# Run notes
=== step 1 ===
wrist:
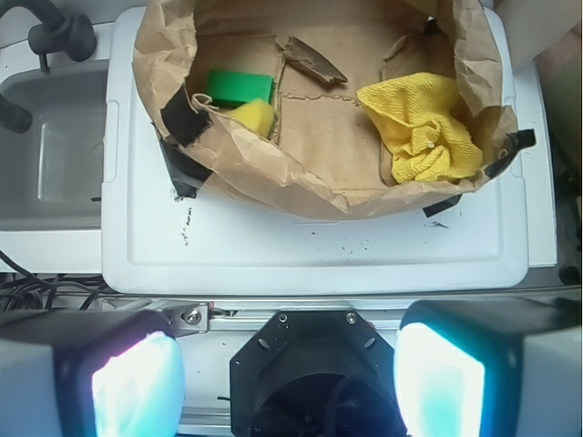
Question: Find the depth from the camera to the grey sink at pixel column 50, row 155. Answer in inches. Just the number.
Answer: 14.4

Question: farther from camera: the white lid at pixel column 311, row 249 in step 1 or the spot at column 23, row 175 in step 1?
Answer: spot at column 23, row 175 in step 1

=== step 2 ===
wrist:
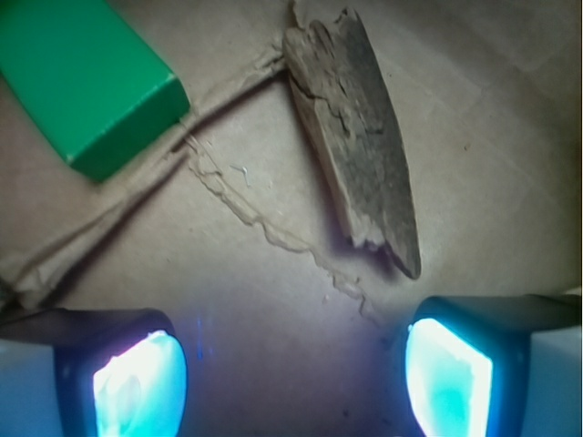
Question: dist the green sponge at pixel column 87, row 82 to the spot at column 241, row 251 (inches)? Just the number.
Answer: 2.1

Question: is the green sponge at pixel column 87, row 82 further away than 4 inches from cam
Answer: no

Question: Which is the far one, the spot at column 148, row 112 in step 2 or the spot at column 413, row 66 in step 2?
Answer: spot at column 413, row 66 in step 2

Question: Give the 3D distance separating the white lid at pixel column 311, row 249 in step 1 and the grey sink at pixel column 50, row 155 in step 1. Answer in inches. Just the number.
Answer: 13.9

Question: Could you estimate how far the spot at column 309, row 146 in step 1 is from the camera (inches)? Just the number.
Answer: 11.4

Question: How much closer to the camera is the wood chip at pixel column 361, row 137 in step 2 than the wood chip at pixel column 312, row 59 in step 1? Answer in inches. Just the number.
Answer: 8.2

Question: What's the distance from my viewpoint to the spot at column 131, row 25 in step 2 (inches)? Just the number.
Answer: 3.1

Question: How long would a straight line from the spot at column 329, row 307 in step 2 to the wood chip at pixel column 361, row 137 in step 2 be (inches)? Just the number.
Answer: 1.8

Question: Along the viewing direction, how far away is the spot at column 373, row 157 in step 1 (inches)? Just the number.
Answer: 11.3

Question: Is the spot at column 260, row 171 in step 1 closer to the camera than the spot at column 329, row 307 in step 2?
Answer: no

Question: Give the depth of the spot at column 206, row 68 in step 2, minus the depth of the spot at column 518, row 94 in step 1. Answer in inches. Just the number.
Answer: -8.2

